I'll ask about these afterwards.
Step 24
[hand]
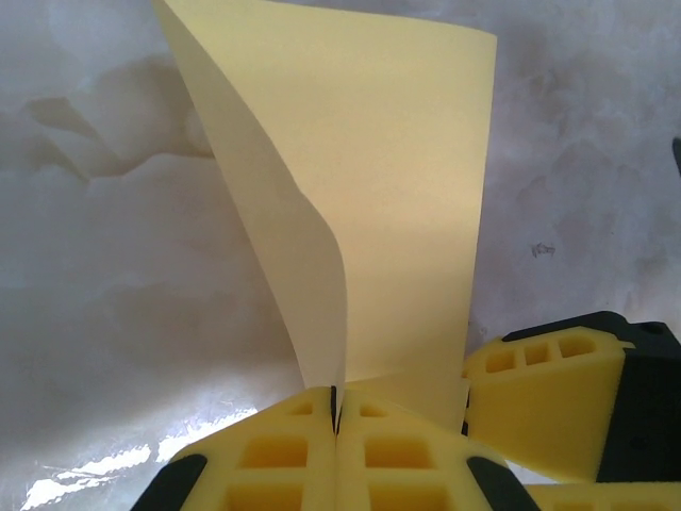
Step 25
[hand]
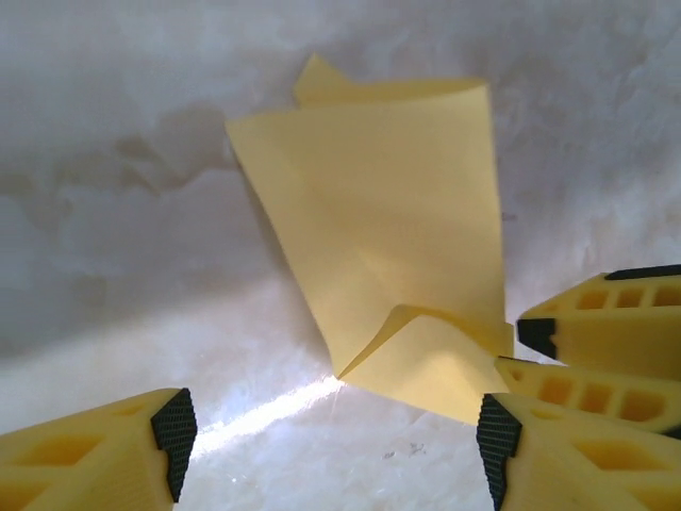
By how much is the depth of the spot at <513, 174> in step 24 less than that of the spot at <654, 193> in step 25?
4.6 in
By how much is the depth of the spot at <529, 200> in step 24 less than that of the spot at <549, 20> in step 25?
2.2 in
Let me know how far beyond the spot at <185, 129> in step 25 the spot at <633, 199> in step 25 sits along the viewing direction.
~5.0 in
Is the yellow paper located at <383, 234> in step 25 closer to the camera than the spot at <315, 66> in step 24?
No
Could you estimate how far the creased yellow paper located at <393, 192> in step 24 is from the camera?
~5.7 in
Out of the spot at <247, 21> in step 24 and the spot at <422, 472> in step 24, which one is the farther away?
The spot at <247, 21> in step 24
